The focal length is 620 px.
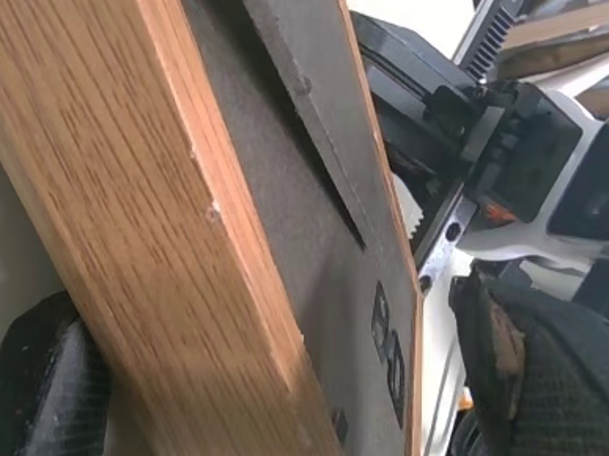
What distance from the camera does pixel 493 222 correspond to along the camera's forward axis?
0.215m

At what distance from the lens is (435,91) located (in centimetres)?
20.3

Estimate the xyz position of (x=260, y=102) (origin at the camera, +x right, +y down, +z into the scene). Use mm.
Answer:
(-7, -19, 92)

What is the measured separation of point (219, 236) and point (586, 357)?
4.4cm

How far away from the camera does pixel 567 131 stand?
0.189 m

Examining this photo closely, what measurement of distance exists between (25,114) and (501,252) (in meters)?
0.177

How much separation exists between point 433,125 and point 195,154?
152mm

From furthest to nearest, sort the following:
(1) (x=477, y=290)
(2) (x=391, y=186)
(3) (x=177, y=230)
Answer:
(2) (x=391, y=186) > (1) (x=477, y=290) > (3) (x=177, y=230)

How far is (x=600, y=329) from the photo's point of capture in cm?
7.9

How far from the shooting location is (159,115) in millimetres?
62

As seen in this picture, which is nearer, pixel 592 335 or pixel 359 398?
pixel 592 335

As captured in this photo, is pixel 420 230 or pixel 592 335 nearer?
pixel 592 335

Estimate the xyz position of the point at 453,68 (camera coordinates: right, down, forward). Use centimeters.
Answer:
(4.8, -5.2, 20.8)

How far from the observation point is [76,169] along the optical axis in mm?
65

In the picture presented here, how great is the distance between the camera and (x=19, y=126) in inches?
2.54

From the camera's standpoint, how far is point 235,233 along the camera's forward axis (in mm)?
67

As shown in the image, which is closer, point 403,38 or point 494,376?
point 494,376

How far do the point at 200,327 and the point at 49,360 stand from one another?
1.8 centimetres

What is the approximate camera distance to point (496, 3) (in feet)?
0.773

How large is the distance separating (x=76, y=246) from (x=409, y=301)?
126 mm

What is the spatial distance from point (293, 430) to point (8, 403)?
0.033 metres

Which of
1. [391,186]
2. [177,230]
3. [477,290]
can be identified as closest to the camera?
[177,230]

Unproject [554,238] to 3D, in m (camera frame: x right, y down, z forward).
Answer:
(0.074, 0.003, 0.193)
